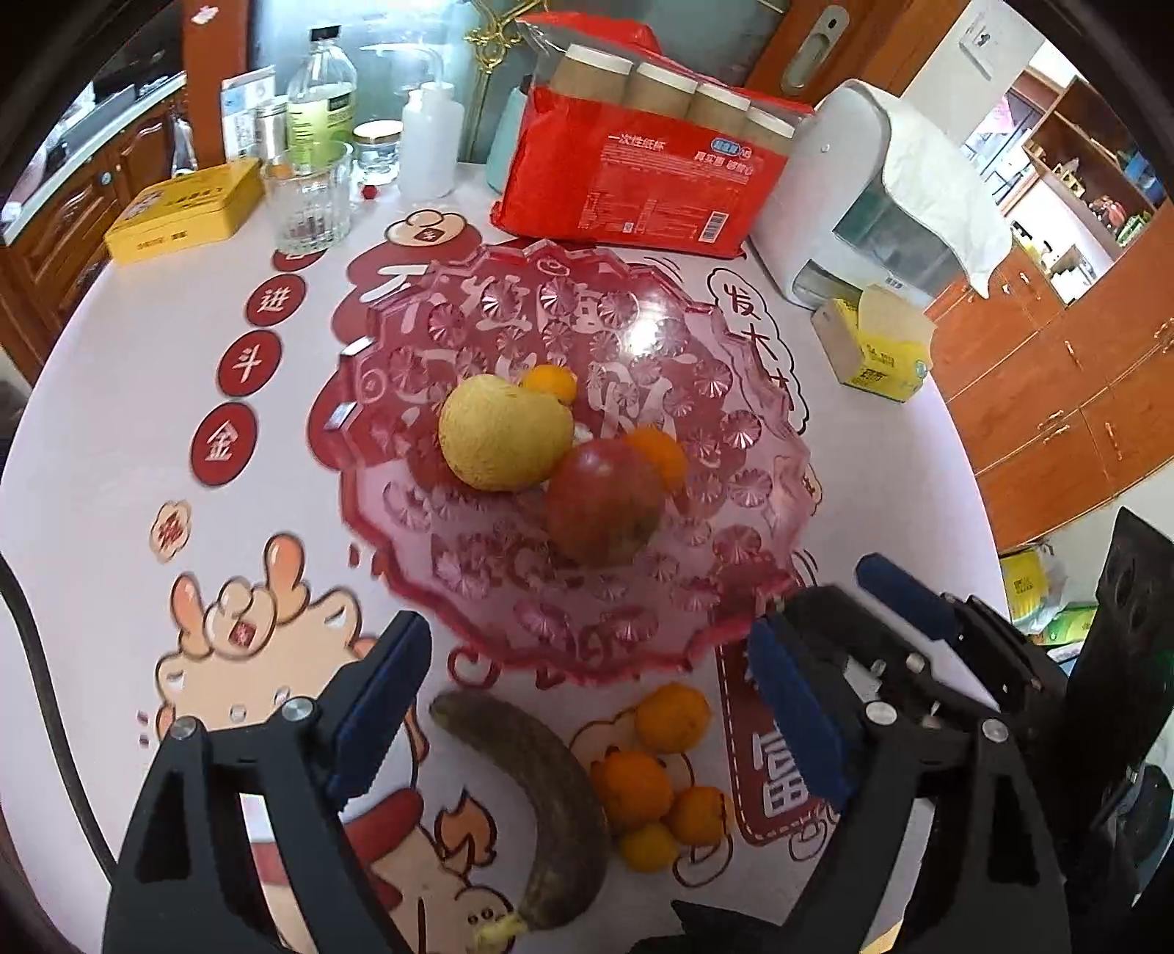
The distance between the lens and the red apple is 0.214 meters.
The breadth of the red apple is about 0.059 meters.
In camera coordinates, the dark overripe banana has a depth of 0.155 meters.
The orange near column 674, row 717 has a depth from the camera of 0.214 meters.
